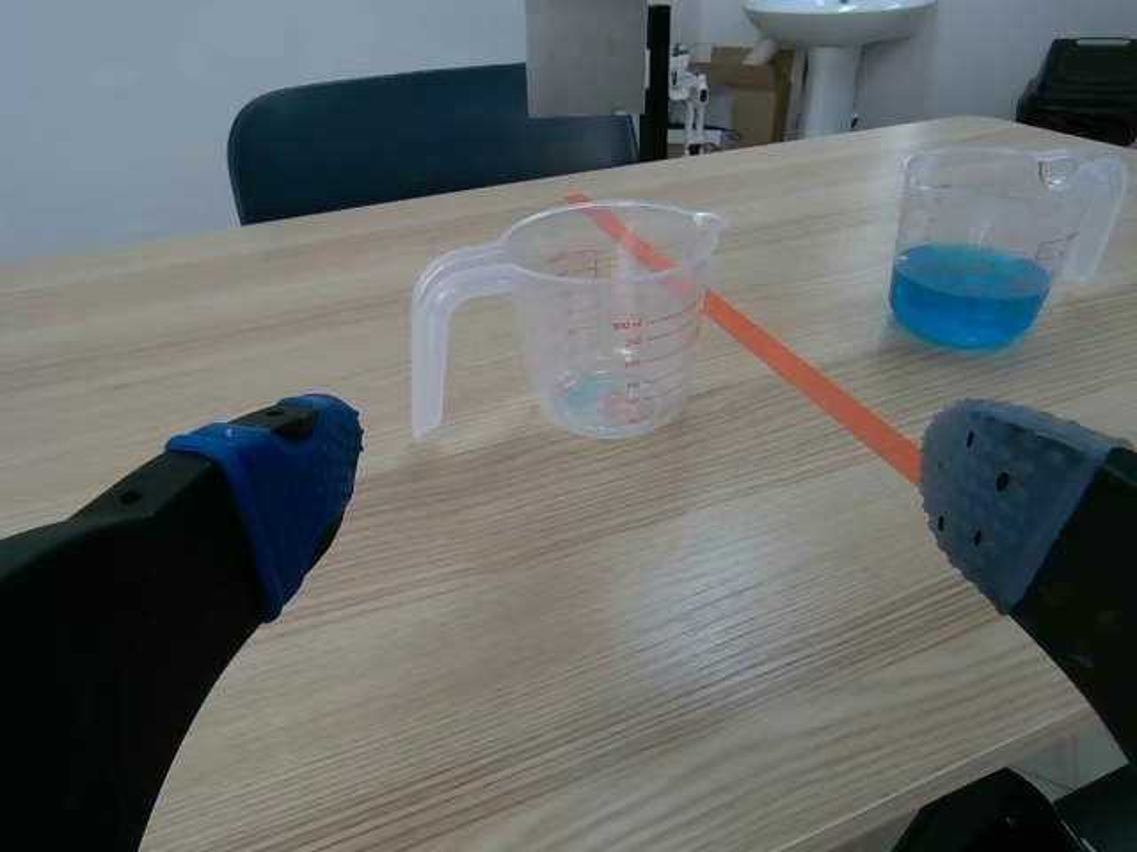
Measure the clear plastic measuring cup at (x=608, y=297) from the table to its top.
roughly 0.086 meters

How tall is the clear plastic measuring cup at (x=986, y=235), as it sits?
roughly 0.086 meters

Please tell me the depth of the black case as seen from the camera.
roughly 1.876 meters

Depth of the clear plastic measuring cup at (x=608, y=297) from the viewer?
roughly 0.269 meters

